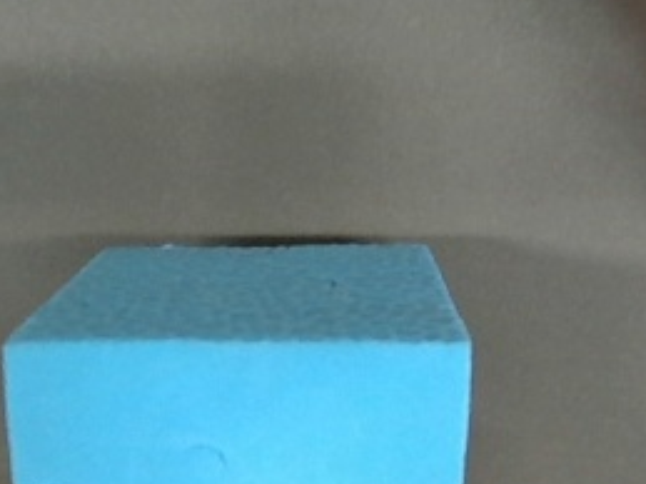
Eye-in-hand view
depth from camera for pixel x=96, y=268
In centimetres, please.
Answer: 16.5
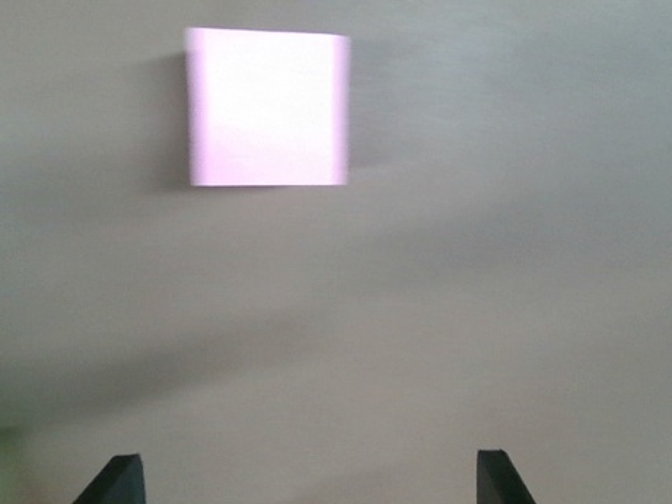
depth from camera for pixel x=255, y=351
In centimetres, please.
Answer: 31.4
